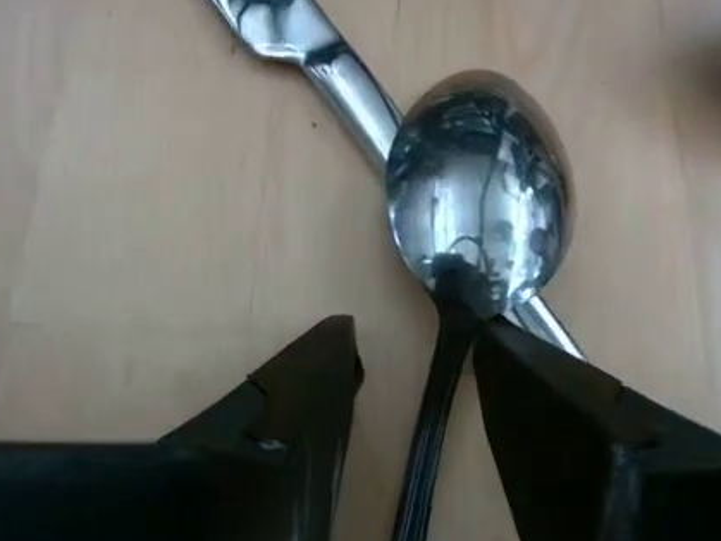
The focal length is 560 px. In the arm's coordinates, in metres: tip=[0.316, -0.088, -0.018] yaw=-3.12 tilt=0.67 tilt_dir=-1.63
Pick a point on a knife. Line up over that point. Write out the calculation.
Knife: pixel (289, 31)
Where the gripper would land: (395, 341)
Error right in the image: about -0.022 m
Error up in the image: about 0.058 m
Image right, in the arm's axes = (cos(yaw), sin(yaw)) = (cos(-3.12), sin(-3.12)) = (-1.000, -0.022)
Image up, in the arm's axes = (-sin(yaw), cos(yaw)) = (0.022, -1.000)
Move = error right * image right + error up * image up = -0.022 * (-1.000, -0.022) + 0.058 * (0.022, -1.000) = (0.023, -0.058) m
Target = tip + move = (0.316, -0.088) + (0.023, -0.058) = (0.339, -0.146) m
Distance to move = sqrt(0.023^2 + (-0.058)^2) = 0.062 m
Lined up before the move (within 0.02 m)? 0.062 >= 0.02, so no
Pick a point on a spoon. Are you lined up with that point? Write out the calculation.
Spoon: pixel (477, 212)
Where the gripper would land: (395, 341)
Error right in the image: about 0.011 m
Error up in the image: about 0.019 m
Image right, in the arm's axes = (cos(yaw), sin(yaw)) = (cos(-3.12), sin(-3.12)) = (-1.000, -0.022)
Image up, in the arm's axes = (-sin(yaw), cos(yaw)) = (0.022, -1.000)
Move = error right * image right + error up * image up = 0.011 * (-1.000, -0.022) + 0.019 * (0.022, -1.000) = (-0.011, -0.019) m
Target = tip + move = (0.316, -0.088) + (-0.011, -0.019) = (0.305, -0.107) m
Distance to move = sqrt((-0.011)^2 + (-0.019)^2) = 0.022 m
Lined up (within 0.02 m)? 0.022 >= 0.02, so no
